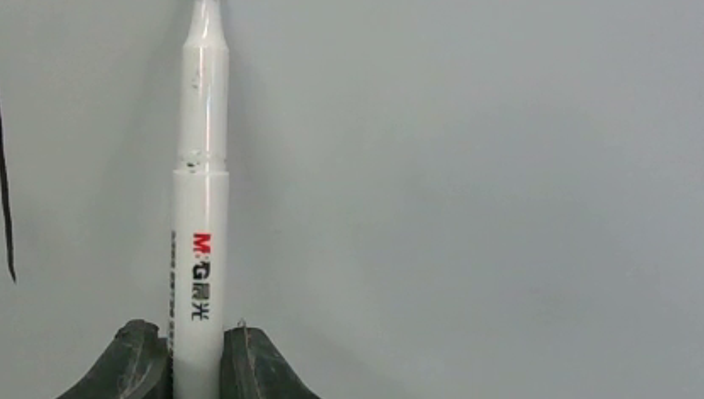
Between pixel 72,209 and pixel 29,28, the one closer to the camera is pixel 29,28.
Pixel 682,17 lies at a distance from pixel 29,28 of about 11.5 cm.
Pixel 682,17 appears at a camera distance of 14.1 cm.
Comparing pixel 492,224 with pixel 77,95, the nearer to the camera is pixel 77,95.
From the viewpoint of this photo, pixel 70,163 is 14.9 cm away.
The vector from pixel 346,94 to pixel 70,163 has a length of 5.9 cm.
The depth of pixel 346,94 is 14.4 cm.
